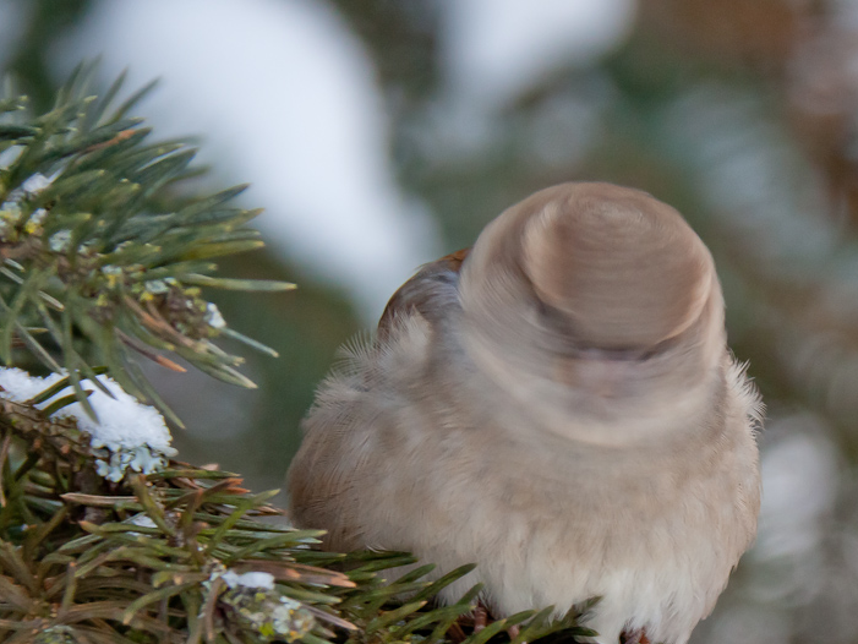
The width of the fluffy bird located at 550,421 is 0.073 meters.
Relative to the camera, the fluffy bird located at 550,421 sits at a depth of 0.236 meters.
